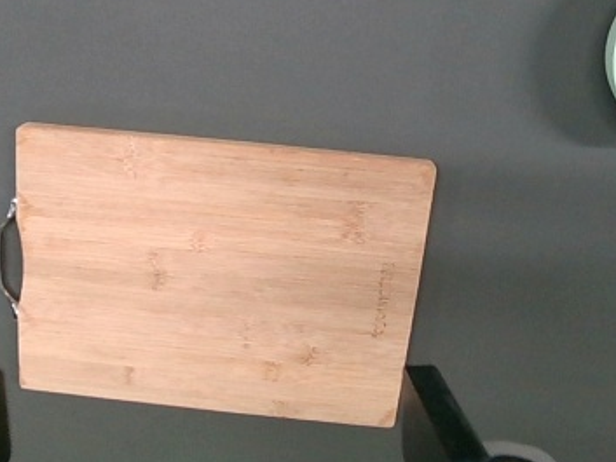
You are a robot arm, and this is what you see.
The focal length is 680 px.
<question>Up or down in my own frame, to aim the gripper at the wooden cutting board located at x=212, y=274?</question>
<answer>down</answer>
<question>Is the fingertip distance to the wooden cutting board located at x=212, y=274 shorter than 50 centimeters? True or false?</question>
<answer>true</answer>
